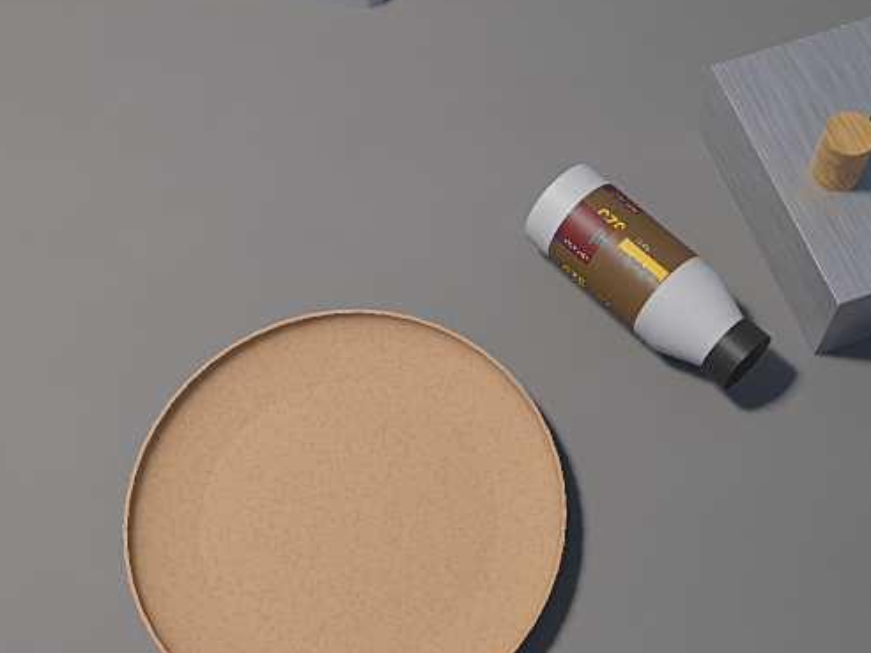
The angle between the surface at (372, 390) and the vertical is 89°.
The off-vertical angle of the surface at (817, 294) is 0°.
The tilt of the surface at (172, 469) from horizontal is 20°.
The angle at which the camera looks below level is 64°.
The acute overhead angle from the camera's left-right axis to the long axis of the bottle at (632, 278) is 47°.
